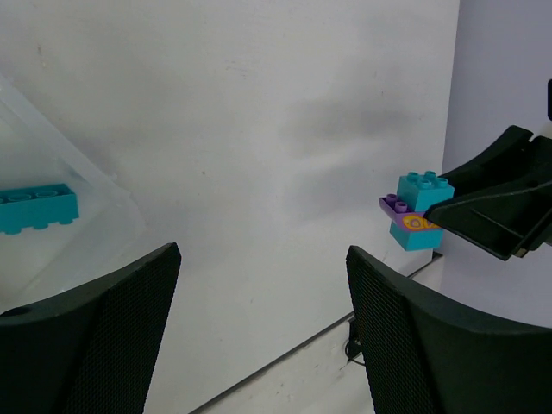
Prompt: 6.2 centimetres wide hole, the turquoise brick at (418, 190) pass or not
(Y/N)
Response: Y

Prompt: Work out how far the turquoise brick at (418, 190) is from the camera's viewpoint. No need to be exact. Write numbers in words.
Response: twenty-six centimetres

